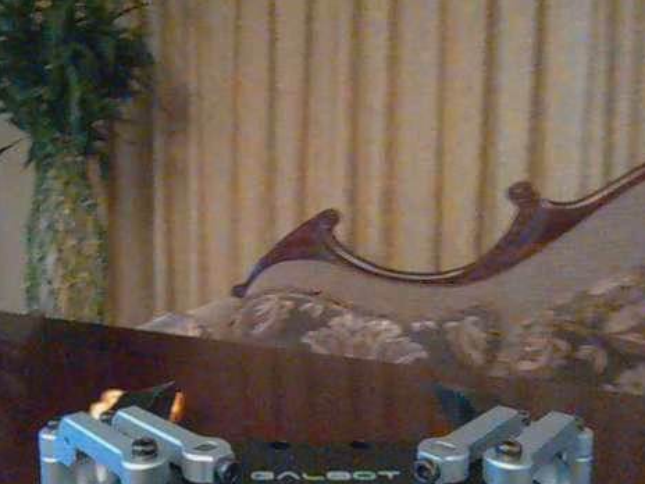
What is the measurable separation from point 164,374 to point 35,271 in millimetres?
1786

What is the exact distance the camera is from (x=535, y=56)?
190.9cm

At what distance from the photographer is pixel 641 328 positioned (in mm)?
1168

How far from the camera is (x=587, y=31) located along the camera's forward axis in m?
1.836

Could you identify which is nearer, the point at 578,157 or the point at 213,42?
the point at 578,157

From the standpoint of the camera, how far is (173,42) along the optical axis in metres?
2.457

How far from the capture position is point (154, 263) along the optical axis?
2551 millimetres

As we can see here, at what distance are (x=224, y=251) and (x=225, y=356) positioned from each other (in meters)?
2.034

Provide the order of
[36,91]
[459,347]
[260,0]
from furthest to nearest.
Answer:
[260,0]
[36,91]
[459,347]

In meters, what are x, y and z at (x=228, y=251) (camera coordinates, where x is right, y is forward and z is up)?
(-0.429, 2.459, -0.042)

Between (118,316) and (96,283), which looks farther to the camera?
(118,316)

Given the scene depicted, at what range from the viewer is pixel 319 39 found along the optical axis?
221.5 centimetres

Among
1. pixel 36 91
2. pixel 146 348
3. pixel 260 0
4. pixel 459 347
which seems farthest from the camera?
pixel 260 0

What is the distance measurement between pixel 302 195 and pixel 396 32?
72.3cm

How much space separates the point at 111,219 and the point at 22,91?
3.068ft

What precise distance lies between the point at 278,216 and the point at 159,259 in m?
0.642

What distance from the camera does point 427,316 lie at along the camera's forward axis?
1.445m

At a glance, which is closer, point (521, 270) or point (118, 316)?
point (521, 270)

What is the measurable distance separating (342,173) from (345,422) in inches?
75.11

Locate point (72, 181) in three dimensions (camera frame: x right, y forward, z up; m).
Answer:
(-0.915, 1.937, 0.222)

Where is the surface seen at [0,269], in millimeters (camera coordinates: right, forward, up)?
(-1591, 2559, -132)

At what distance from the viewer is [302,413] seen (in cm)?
34.7

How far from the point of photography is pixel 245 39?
91.76 inches
